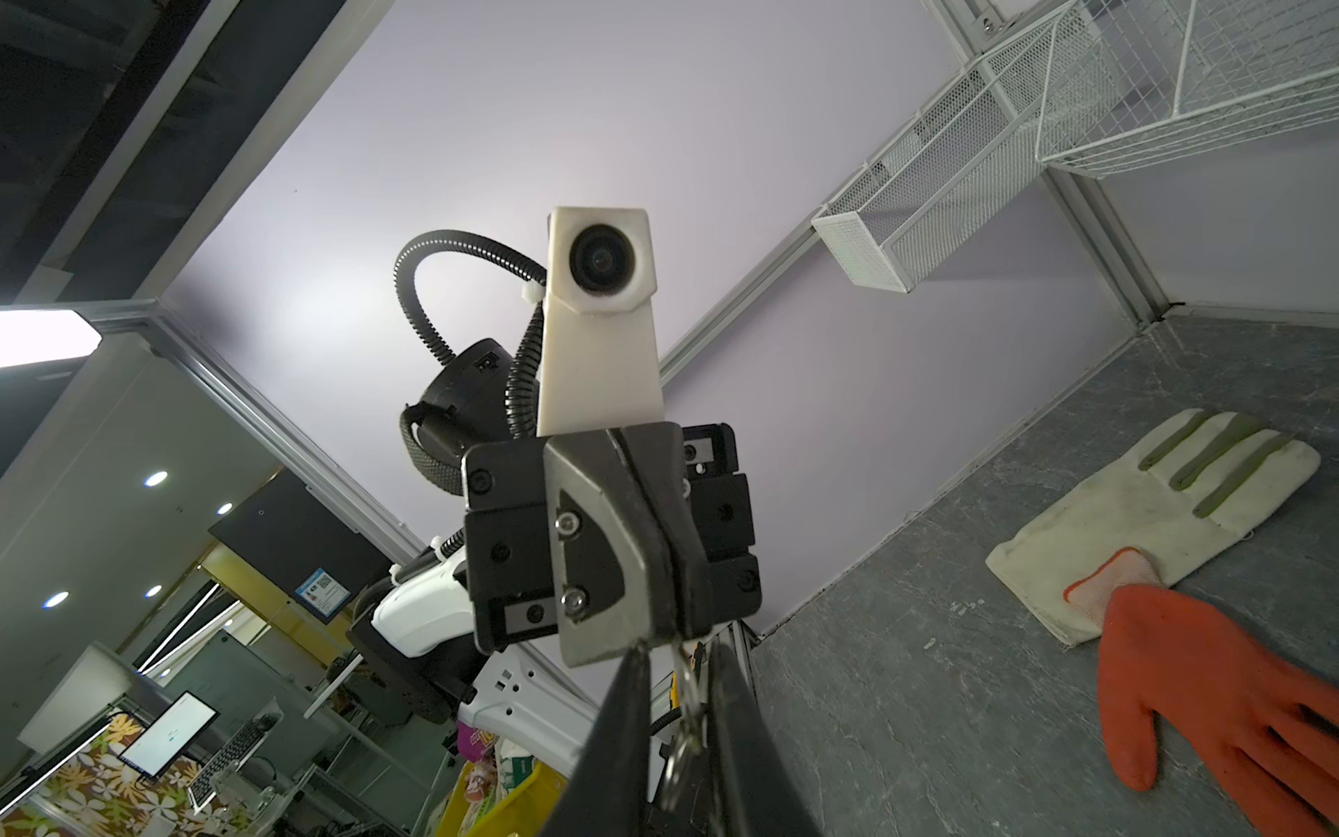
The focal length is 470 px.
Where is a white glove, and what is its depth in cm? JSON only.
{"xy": [1211, 472], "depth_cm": 42.3}
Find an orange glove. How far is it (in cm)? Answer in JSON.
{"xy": [1183, 667], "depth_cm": 33.8}
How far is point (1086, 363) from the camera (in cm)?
66.7
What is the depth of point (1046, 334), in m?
0.662
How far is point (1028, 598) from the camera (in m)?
0.468
